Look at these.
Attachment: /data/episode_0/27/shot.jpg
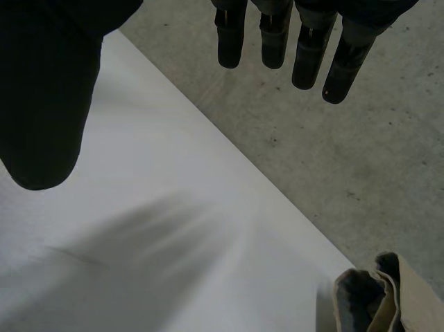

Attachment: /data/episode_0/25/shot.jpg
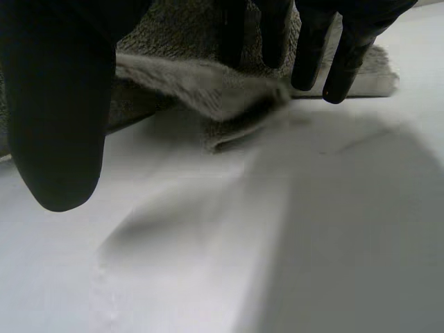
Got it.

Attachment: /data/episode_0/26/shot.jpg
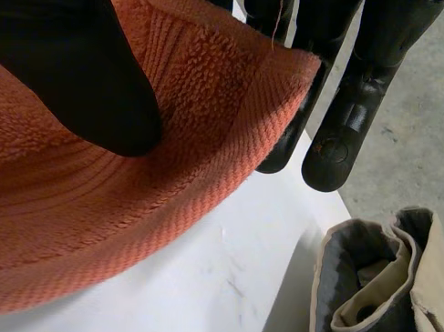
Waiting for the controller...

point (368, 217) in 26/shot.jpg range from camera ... 581 millimetres.
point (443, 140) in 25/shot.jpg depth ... 140 millimetres.
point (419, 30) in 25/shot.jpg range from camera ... 309 millimetres.
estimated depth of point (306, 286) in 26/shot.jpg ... 329 millimetres.
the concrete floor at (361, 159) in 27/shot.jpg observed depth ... 571 millimetres.
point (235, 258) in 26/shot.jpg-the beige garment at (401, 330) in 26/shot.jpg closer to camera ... The beige garment at (401, 330) in 26/shot.jpg.
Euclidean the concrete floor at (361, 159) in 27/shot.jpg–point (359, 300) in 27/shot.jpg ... 325 millimetres.
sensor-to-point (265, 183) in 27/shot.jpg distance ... 611 millimetres.
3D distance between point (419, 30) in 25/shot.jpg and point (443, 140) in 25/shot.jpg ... 246 millimetres.
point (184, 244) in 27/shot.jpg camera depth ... 277 millimetres.
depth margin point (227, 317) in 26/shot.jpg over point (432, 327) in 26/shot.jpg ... 46 millimetres.
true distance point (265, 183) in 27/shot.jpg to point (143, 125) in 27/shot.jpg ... 310 millimetres.
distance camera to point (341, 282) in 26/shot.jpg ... 269 millimetres.
